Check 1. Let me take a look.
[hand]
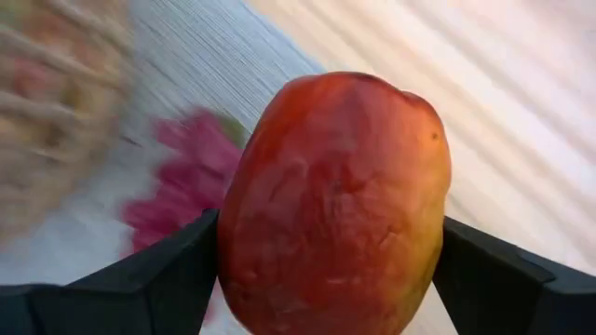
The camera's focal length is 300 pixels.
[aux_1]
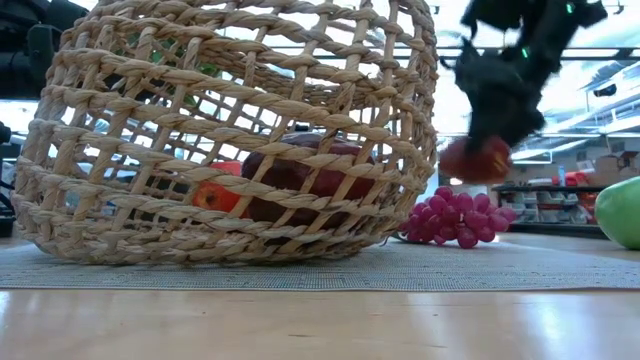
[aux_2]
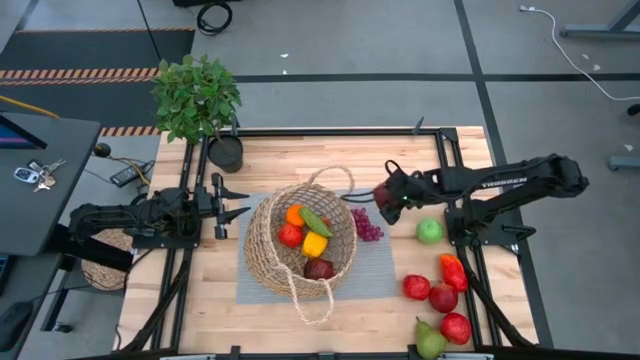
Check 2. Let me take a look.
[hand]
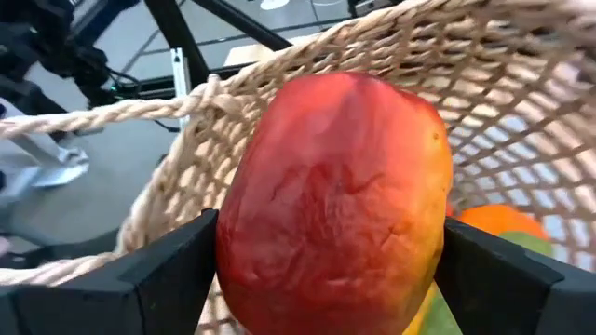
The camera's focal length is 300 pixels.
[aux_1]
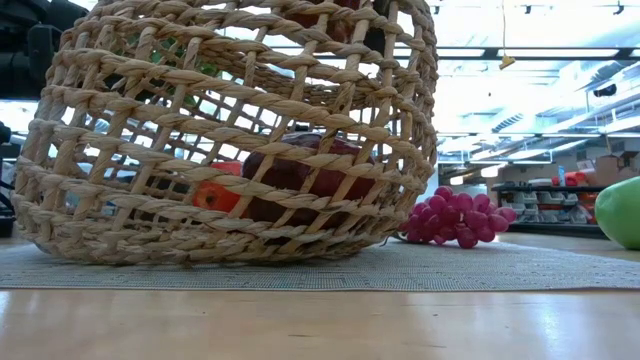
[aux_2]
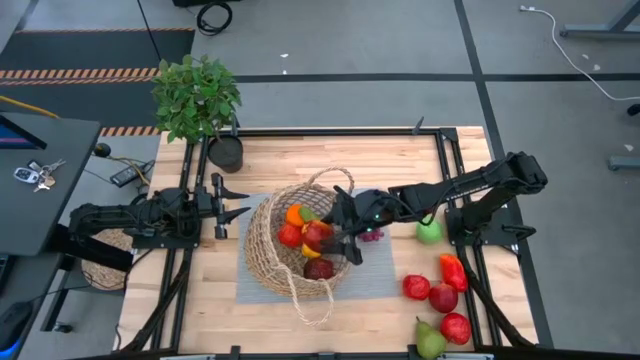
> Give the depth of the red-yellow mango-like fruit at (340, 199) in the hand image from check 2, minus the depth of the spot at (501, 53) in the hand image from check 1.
-14.4 centimetres
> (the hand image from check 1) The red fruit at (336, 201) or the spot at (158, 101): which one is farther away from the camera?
the spot at (158, 101)
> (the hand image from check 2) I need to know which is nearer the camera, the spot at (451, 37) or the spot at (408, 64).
the spot at (451, 37)
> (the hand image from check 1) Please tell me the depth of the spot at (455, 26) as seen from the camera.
22.7 centimetres
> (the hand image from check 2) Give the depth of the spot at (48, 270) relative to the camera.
13.6 centimetres
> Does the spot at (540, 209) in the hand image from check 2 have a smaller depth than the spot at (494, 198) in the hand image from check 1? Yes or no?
no
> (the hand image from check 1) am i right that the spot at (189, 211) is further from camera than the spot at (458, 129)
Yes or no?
no
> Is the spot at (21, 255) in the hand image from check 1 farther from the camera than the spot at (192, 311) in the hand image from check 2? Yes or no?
yes
